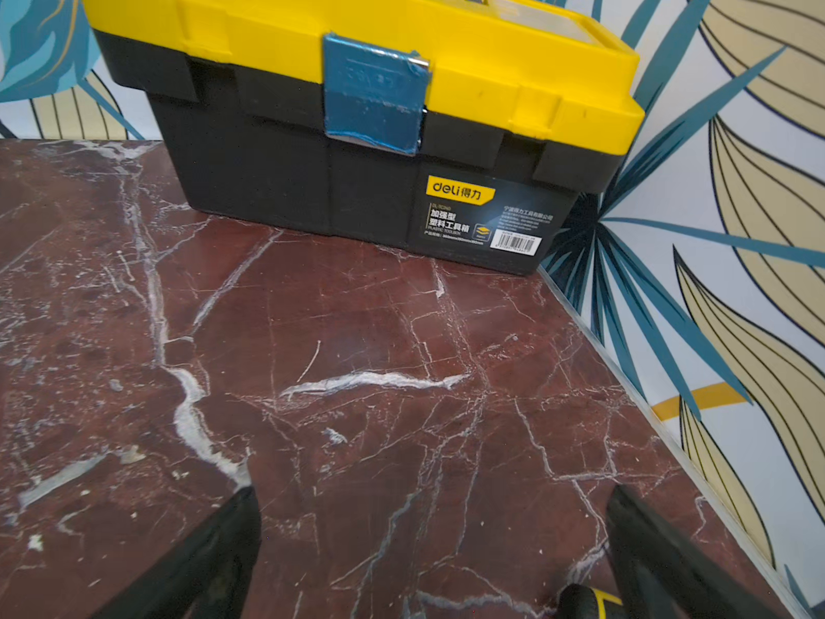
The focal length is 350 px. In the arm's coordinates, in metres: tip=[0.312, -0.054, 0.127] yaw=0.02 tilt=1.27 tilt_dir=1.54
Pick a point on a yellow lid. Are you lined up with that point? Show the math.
Yellow lid: at (265, 39)
Going straight down, the gripper lands at: (392, 586)
Gap right in the image: about -0.113 m
Gap up in the image: about 0.221 m
Image right, in the arm's axes = (cos(yaw), sin(yaw)) = (cos(0.02), sin(0.02)) = (1.000, 0.020)
Image up, in the arm's axes = (-sin(yaw), cos(yaw)) = (-0.020, 1.000)
Move = gap right * image right + gap up * image up = -0.113 * (1.000, 0.020) + 0.221 * (-0.020, 1.000) = (-0.117, 0.219) m
Goal = tip + move = (0.312, -0.054) + (-0.117, 0.219) = (0.195, 0.165) m
Length of the move = sqrt((-0.117)^2 + 0.219^2) = 0.248 m
Lined up (within 0.02 m)? 0.248 >= 0.02, so no
